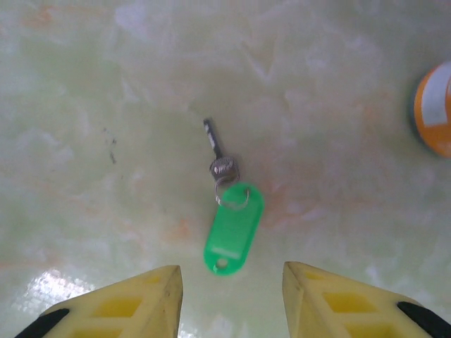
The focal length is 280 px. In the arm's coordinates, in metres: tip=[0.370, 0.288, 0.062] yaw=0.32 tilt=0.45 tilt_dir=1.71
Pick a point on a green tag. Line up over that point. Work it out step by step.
Green tag: at (235, 224)
Going straight down, the gripper lands at: (224, 243)
Error right in the image: about 0.005 m
Error up in the image: about 0.009 m
Image right, in the arm's axes = (cos(yaw), sin(yaw)) = (cos(0.32), sin(0.32)) = (0.949, 0.315)
Image up, in the arm's axes = (-sin(yaw), cos(yaw)) = (-0.315, 0.949)
Move = error right * image right + error up * image up = 0.005 * (0.949, 0.315) + 0.009 * (-0.315, 0.949) = (0.002, 0.010) m
New position = tip + move = (0.370, 0.288) + (0.002, 0.010) = (0.372, 0.298) m
Distance to move = sqrt(0.002^2 + 0.010^2) = 0.010 m
Lined up already (within 0.02 m)? 0.010 < 0.02, so yes
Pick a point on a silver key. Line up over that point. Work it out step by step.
Silver key: at (224, 170)
Going straight down, the gripper lands at: (224, 243)
Error right in the image: about 0.001 m
Error up in the image: about 0.037 m
Image right, in the arm's axes = (cos(yaw), sin(yaw)) = (cos(0.32), sin(0.32)) = (0.949, 0.315)
Image up, in the arm's axes = (-sin(yaw), cos(yaw)) = (-0.315, 0.949)
Move = error right * image right + error up * image up = 0.001 * (0.949, 0.315) + 0.037 * (-0.315, 0.949) = (-0.011, 0.035) m
New position = tip + move = (0.370, 0.288) + (-0.011, 0.035) = (0.359, 0.323) m
Distance to move = sqrt((-0.011)^2 + 0.035^2) = 0.037 m
Lined up already (within 0.02 m)? 0.037 >= 0.02, so no
